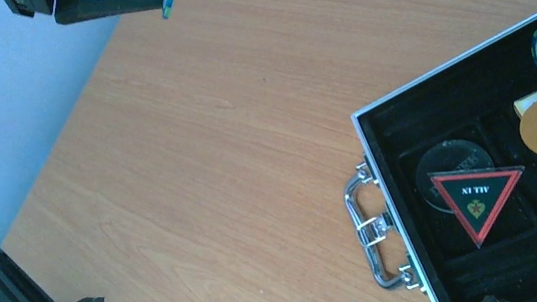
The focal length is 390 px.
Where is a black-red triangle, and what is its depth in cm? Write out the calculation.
Location: (475, 194)
Edge pixels: (476, 169), (482, 242)
Size in pixels = sqrt((482 - 476)^2 + (242 - 169)^2) = 73 px
Actual size: about 5.7 cm
Depth = focal length * actual size / size in pixels = 390 * 5.7 / 73 = 30.5 cm
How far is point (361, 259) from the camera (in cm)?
35.0
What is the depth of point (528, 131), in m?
0.29
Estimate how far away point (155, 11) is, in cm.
60.9
